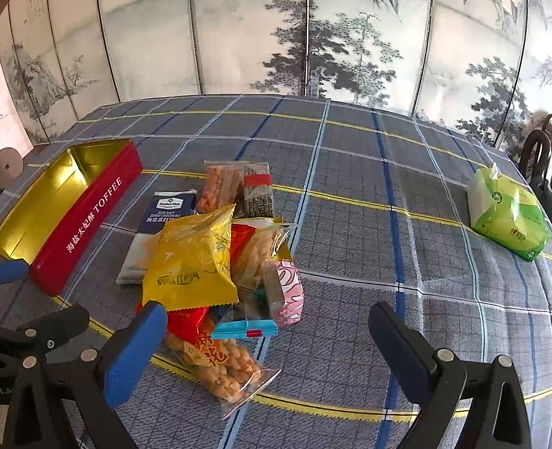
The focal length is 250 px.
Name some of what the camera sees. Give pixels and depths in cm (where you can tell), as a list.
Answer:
- pink packet (285,293): 14.6 cm
- plaid cloth (391,233): 24.3 cm
- painted folding screen (311,33): 71.6 cm
- yellow packet (190,261): 16.1 cm
- navy soda cracker pack (167,209): 24.3 cm
- green tissue pack (509,215)

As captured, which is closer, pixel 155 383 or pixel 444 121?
pixel 155 383

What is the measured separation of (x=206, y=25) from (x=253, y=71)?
307 millimetres

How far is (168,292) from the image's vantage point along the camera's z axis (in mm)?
155

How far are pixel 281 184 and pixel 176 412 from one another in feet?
0.854

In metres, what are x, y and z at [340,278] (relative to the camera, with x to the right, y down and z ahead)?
(0.057, 0.047, 0.208)

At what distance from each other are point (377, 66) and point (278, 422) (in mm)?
1089

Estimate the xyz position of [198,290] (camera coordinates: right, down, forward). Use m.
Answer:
(-0.051, 0.044, 0.154)

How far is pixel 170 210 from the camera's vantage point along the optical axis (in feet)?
0.795

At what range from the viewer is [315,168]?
32.0 cm

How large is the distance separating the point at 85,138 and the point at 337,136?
0.574 meters

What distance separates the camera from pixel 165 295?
15.4 centimetres

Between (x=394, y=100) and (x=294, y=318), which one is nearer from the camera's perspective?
(x=294, y=318)

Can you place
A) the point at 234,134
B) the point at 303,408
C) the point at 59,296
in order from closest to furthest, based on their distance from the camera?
1. the point at 303,408
2. the point at 59,296
3. the point at 234,134

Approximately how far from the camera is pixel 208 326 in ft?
0.516

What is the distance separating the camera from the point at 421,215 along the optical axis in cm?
26.4

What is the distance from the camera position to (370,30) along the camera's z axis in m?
0.668

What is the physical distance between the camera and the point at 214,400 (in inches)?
5.41
